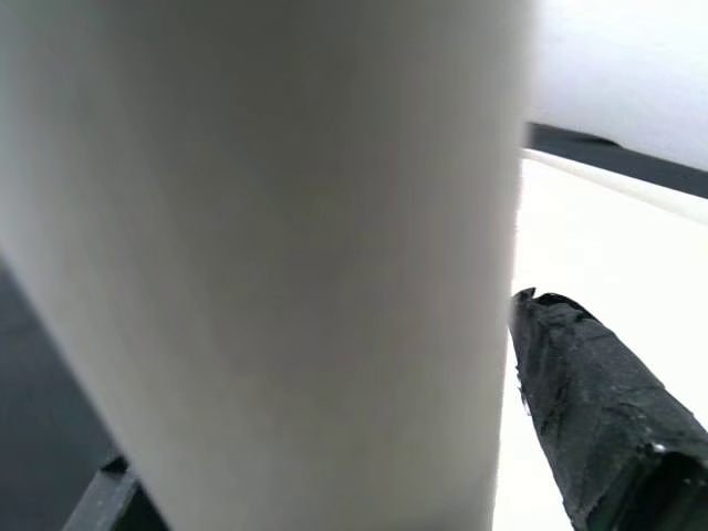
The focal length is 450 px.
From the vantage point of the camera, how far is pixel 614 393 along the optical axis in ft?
0.201

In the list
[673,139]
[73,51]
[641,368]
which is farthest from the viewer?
[673,139]

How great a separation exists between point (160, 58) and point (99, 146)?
12mm

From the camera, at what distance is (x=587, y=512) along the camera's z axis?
0.210ft

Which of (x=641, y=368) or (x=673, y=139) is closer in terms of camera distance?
(x=641, y=368)

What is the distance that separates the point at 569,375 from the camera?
0.226ft

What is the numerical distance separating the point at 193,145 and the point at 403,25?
2.4 centimetres

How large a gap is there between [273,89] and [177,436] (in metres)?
0.047

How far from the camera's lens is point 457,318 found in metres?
0.057

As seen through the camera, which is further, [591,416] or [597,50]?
[597,50]

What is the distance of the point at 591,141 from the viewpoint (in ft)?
1.753

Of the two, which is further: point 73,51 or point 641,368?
point 641,368

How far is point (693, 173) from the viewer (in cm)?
44.0

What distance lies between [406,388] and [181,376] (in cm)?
2.8

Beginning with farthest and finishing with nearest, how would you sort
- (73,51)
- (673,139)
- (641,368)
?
(673,139) → (641,368) → (73,51)

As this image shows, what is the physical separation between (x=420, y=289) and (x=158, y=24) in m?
0.038

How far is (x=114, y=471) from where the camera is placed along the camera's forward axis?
0.068 m

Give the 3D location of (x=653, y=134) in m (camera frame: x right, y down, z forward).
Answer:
(0.316, -0.135, 0.471)

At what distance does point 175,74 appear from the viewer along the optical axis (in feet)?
0.138

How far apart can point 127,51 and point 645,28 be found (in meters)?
0.552

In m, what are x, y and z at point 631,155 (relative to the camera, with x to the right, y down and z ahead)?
(0.305, -0.117, 0.491)

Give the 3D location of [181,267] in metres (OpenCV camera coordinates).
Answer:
(-0.019, 0.001, 0.049)

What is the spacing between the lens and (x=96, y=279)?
54mm
